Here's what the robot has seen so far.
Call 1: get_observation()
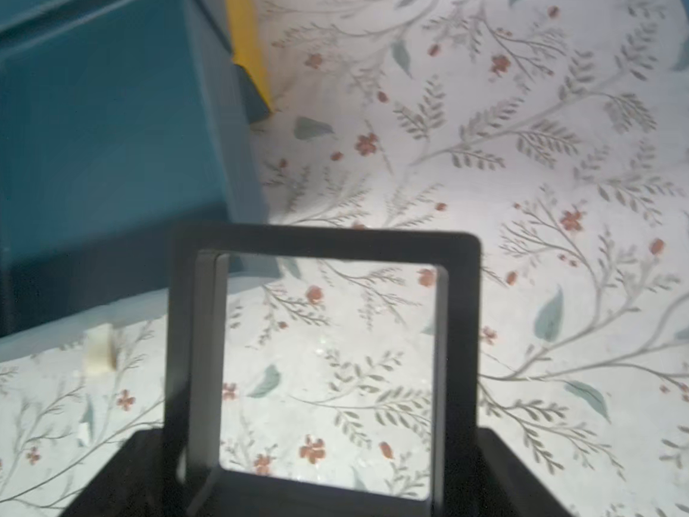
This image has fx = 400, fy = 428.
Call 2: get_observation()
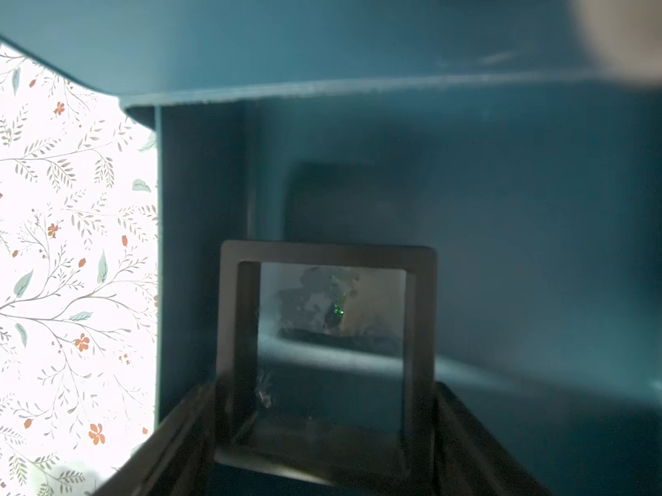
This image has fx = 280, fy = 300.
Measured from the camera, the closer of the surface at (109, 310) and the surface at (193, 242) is the surface at (193, 242).
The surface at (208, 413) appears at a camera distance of 75 millimetres.
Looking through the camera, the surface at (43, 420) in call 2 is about 250 millimetres away.
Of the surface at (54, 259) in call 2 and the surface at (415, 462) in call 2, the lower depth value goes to the surface at (415, 462) in call 2.
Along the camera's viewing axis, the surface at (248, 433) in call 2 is 85 millimetres out.
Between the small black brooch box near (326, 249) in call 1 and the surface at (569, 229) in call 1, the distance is 232 millimetres.
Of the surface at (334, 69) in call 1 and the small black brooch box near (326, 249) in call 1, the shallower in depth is the small black brooch box near (326, 249) in call 1.
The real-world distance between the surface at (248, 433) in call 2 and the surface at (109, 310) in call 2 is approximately 237 millimetres.
